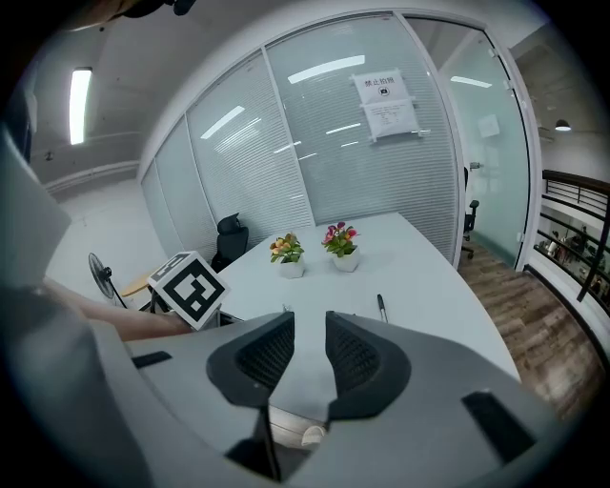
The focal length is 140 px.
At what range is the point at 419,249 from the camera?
0.425m

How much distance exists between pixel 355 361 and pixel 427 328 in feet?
0.803

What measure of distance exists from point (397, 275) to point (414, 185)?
78.0 cm

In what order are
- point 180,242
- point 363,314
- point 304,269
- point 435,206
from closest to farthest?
point 363,314, point 304,269, point 435,206, point 180,242

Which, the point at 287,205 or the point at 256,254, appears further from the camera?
the point at 287,205

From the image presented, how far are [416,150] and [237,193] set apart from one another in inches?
55.86

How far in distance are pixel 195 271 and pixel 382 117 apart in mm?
1127

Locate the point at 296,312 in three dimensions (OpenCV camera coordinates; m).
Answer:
(-0.031, 0.174, 0.342)

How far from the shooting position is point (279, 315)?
0.097m

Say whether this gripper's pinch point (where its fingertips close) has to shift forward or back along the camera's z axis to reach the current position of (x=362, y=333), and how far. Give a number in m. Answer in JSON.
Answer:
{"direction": "back", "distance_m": 0.036}

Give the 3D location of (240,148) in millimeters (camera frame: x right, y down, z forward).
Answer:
(-570, -790, 1005)

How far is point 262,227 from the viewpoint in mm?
1242

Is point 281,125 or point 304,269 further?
point 281,125

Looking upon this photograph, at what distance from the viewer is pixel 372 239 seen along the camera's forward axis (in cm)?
60.0

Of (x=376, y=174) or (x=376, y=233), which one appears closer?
(x=376, y=233)

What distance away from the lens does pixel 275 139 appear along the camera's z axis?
0.910 metres

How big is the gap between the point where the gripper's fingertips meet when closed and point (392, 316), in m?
0.246

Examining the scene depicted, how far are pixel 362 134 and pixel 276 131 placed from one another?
601mm

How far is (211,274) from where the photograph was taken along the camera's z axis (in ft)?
0.497

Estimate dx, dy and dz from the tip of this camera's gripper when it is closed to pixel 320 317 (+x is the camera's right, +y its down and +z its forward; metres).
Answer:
(0.033, 0.117, 0.200)

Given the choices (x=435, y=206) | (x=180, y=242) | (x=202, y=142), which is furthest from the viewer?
(x=180, y=242)

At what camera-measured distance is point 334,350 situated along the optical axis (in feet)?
0.298

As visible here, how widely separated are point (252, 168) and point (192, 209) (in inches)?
42.70

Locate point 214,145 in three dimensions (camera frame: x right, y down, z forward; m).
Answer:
(-0.881, -0.914, 1.052)

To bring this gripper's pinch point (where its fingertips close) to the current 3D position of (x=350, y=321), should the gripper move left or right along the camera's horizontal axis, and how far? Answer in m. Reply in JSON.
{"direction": "right", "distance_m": 0.034}

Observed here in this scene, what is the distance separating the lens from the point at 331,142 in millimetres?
836

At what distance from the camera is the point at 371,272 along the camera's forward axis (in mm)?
407
